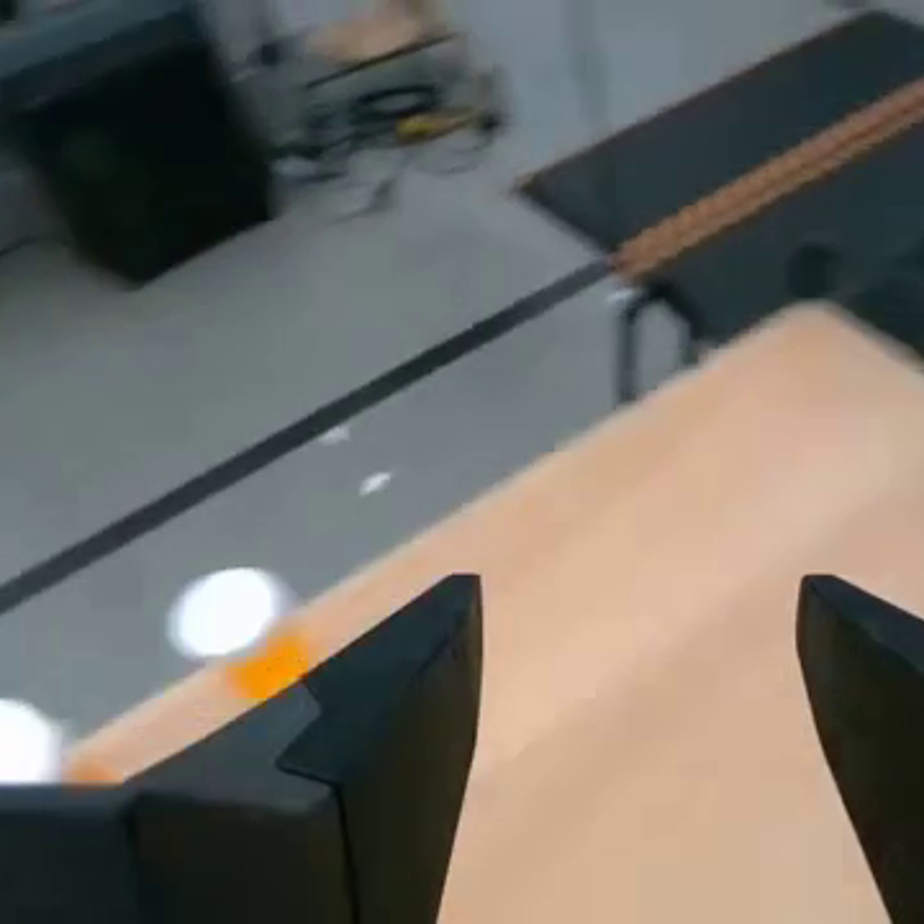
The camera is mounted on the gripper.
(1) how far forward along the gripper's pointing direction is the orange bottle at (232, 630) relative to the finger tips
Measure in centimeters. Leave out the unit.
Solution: 9.0
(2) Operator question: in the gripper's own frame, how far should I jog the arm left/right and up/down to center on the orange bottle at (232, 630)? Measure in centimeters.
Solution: 9.5 left, 5.7 down
